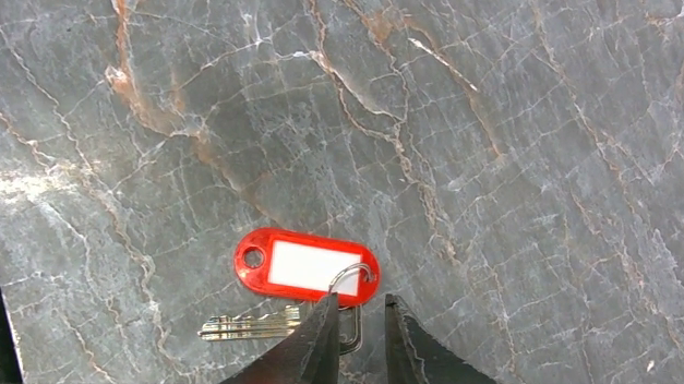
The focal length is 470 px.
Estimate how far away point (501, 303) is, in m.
0.183
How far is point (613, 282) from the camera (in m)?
0.201
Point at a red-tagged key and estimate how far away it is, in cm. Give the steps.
Location: (289, 262)
Edge pixels: (234, 256), (380, 278)
Span in pixels = sqrt((380 - 234)^2 + (278 - 256)^2) = 148 px
Actual span ≈ 4.9 cm
Distance from the camera = focal length * actual span / span in pixels = 470 * 4.9 / 148 = 15.6 cm
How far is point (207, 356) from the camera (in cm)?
14.8
